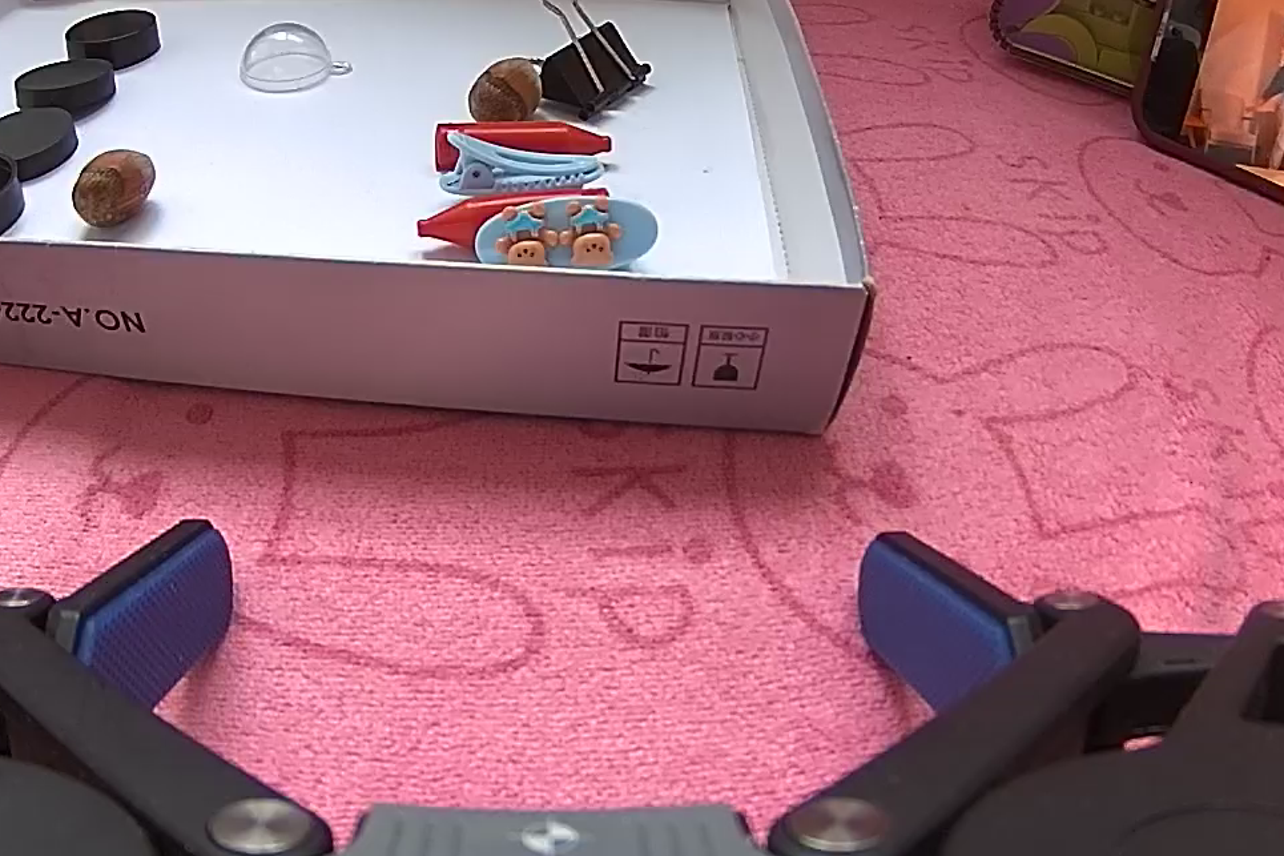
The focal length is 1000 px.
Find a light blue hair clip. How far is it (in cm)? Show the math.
Pixel: (487, 165)
Endpoints: (453, 162), (584, 186)
Apparent span = sqrt((584 - 453)^2 + (186 - 162)^2) = 133 px
True span: about 3.2 cm
Distance from the camera = focal length * true span / apparent span = 1000 * 3.2 / 133 = 24.1 cm
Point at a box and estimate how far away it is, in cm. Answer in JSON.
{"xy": [273, 268], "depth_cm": 17.0}
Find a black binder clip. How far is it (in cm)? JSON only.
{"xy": [591, 76], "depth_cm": 28.7}
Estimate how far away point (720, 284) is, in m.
0.166
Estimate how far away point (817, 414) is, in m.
0.183
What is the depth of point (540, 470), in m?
0.179
